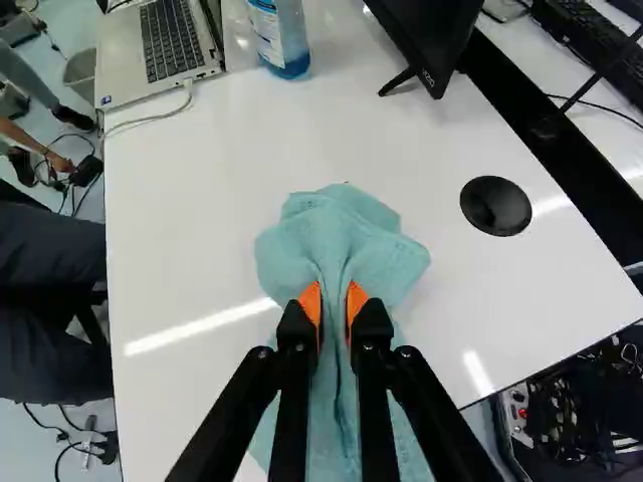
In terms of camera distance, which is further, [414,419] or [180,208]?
[180,208]

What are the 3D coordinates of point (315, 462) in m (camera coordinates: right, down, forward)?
(-0.010, 0.137, 0.153)

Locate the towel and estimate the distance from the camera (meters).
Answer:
[385, 263], 0.189 meters

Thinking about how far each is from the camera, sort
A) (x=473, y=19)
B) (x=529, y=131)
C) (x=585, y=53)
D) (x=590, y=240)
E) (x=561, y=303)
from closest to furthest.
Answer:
(x=473, y=19)
(x=561, y=303)
(x=590, y=240)
(x=529, y=131)
(x=585, y=53)

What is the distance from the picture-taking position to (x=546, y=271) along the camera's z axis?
0.909ft

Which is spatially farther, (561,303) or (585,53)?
(585,53)

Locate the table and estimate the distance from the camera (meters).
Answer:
[201, 241], 0.305 meters

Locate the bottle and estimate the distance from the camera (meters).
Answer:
[280, 38], 0.344 meters

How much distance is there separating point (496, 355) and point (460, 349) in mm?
37

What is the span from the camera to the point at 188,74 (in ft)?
1.315

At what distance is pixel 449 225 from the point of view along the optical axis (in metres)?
0.302

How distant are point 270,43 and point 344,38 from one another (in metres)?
0.160

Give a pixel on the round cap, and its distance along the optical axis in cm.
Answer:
(495, 205), 30.8 cm

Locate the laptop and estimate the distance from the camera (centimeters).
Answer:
(174, 44), 42.8 centimeters

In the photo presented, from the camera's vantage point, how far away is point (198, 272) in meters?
0.291

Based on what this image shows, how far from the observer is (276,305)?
0.275 meters

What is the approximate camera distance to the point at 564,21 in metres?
0.388

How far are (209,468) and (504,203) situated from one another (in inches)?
14.76

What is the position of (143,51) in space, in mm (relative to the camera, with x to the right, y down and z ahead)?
(-349, -369, 429)

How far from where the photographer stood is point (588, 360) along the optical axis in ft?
2.444

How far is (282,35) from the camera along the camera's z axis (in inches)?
13.49

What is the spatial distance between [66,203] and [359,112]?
176.2 centimetres
